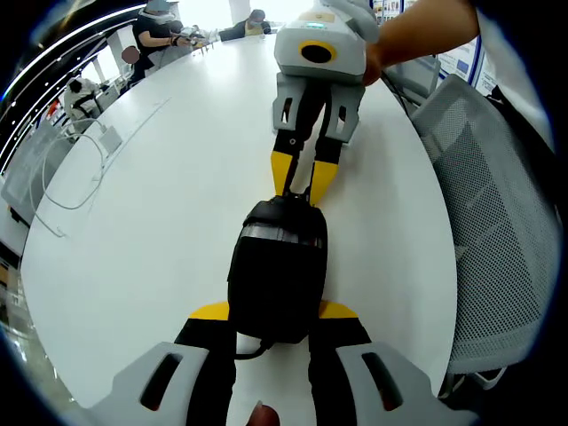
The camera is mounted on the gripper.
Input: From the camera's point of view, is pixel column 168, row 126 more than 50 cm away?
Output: No.
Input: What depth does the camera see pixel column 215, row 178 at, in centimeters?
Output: 21.2 cm.
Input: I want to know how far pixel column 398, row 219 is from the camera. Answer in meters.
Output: 0.174 m.
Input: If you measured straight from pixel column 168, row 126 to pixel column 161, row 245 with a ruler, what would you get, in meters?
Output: 0.257 m.
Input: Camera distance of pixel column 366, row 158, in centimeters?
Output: 21.8 cm.
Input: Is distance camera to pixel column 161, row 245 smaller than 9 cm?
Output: No.
